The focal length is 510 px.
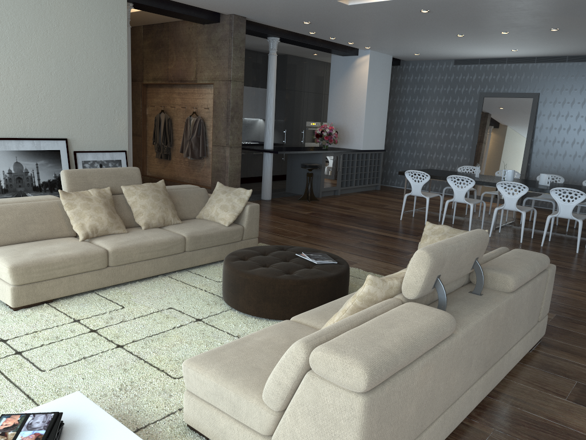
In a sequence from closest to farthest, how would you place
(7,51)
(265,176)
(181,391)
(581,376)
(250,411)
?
(250,411)
(181,391)
(581,376)
(7,51)
(265,176)

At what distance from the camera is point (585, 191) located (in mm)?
7239

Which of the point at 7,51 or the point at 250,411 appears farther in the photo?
the point at 7,51

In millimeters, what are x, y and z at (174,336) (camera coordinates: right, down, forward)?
(-804, 788, 3435)

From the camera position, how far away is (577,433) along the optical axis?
2612 millimetres

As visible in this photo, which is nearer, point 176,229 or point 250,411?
point 250,411

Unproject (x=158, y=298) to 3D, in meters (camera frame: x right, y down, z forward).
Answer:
(-1.09, 0.63, 4.12)

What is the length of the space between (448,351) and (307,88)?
11.1 metres

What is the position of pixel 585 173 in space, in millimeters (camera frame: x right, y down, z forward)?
(5669, -894, 9848)

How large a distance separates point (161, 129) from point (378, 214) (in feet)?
13.6

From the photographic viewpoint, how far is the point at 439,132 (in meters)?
11.7

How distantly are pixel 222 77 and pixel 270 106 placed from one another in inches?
57.3

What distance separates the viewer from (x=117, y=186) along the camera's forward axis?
16.2 feet

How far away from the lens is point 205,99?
8.37 metres

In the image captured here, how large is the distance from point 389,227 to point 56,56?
4918 millimetres

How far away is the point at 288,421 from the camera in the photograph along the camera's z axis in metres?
1.97

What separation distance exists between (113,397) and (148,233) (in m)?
2.24

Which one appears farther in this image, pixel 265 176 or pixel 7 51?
pixel 265 176

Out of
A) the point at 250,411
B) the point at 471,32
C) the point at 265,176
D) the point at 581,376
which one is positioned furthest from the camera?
the point at 265,176

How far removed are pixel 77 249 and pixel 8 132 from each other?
229 cm

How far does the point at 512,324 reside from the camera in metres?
2.99

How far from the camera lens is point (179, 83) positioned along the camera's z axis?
8.59 metres

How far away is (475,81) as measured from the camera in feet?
36.1
